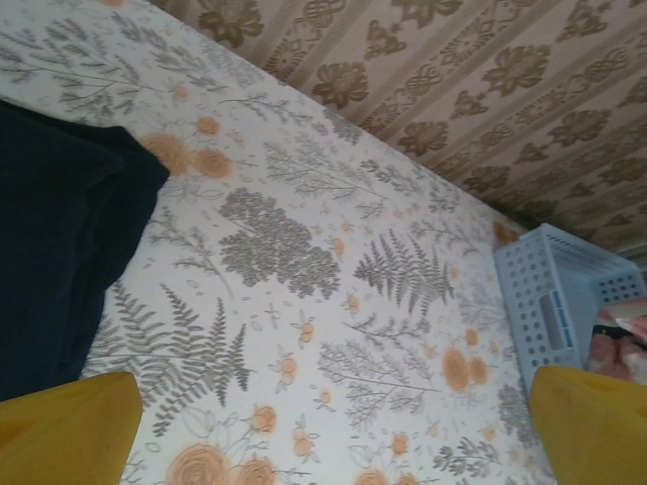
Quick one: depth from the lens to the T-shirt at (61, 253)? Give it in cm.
22.4 cm
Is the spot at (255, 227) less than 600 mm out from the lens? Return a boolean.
true
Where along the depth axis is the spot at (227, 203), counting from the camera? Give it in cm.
33.8 cm
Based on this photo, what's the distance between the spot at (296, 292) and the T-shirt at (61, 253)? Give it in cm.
18.0 cm
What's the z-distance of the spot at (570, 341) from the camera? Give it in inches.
17.9 in
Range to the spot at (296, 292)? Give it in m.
0.347 m
